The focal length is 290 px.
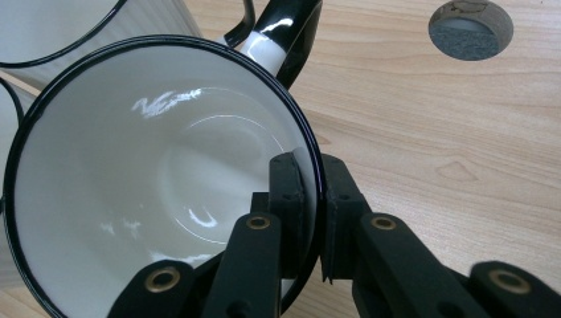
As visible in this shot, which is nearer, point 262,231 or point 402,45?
point 262,231

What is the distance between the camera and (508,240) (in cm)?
14.8

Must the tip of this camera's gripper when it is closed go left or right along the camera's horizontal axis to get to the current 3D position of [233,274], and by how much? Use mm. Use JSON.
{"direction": "left", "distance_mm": 18}

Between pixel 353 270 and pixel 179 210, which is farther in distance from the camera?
pixel 179 210

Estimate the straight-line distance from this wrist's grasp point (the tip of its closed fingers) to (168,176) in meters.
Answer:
0.063

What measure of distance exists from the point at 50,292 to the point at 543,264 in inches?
8.38

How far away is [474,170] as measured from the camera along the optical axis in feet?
0.529

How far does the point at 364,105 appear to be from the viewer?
184 millimetres

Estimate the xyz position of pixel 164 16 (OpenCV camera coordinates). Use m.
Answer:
(-0.053, -0.066, 0.133)

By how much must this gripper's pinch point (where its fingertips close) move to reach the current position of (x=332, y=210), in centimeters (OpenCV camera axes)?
(0.5, 0.7, -3.6)

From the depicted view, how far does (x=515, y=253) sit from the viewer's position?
0.146 metres

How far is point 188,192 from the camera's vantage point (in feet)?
0.443

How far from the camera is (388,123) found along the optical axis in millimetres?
178

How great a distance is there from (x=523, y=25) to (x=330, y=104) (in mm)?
131

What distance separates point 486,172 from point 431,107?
0.048 m

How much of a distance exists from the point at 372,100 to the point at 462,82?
0.055 metres

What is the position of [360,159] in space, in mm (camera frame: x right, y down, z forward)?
(49, 1, 174)

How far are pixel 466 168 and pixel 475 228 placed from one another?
1.30 inches

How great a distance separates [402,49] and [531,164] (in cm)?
10.1

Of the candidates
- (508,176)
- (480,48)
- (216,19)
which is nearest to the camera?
(508,176)

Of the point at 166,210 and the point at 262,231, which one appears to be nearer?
the point at 262,231

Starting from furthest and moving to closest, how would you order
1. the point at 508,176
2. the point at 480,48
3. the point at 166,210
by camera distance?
1. the point at 480,48
2. the point at 508,176
3. the point at 166,210

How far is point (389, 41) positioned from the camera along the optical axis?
194 millimetres

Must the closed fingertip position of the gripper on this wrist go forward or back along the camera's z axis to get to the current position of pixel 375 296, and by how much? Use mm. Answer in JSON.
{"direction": "back", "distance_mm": 45}

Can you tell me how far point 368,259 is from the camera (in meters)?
0.066

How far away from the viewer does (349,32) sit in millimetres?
202

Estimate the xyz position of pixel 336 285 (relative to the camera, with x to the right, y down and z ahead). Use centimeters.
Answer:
(3.1, 6.9, 15.6)
